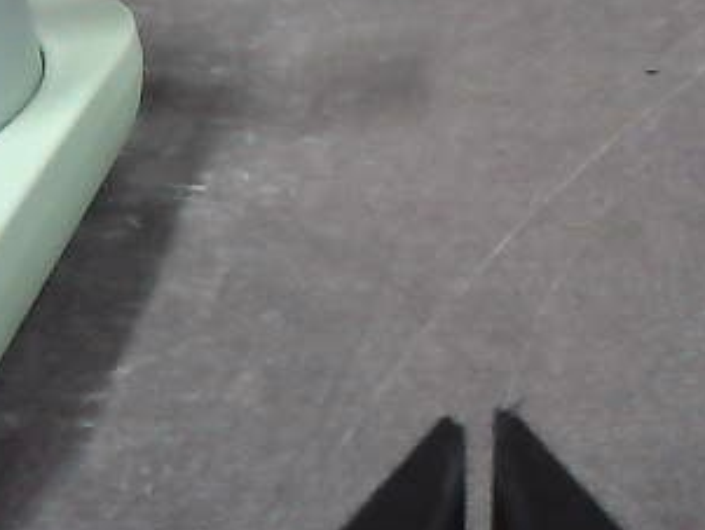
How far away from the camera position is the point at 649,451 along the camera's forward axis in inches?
10.74

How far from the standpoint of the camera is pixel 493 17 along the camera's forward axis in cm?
49.5

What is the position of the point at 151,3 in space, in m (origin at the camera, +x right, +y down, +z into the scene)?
(-0.100, -0.131, 0.535)

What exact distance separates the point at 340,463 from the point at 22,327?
0.381 ft

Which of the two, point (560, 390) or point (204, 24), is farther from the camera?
point (204, 24)

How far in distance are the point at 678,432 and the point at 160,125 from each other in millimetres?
247

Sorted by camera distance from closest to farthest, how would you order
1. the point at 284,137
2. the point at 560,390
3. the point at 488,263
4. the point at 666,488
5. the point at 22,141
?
1. the point at 666,488
2. the point at 560,390
3. the point at 22,141
4. the point at 488,263
5. the point at 284,137

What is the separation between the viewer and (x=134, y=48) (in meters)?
0.375

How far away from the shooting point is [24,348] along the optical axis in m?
0.330

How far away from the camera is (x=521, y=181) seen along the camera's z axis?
0.380 metres

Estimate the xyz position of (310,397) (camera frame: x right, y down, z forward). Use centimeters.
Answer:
(-1.1, 3.7, 30.1)

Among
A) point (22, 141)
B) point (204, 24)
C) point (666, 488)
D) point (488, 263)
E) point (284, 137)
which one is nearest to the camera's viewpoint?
point (666, 488)

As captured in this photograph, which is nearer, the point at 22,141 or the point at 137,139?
the point at 22,141

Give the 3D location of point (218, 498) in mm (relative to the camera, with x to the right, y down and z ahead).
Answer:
(-33, 58, 276)

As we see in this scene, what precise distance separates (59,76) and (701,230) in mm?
216

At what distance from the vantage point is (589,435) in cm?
28.0

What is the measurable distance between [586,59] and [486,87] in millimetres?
51

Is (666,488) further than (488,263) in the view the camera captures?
No

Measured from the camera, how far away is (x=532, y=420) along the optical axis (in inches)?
11.25

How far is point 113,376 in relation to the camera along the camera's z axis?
0.316 metres

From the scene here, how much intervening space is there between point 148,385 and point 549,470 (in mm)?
220

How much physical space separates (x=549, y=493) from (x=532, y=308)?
0.225 metres

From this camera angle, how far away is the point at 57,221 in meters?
0.316
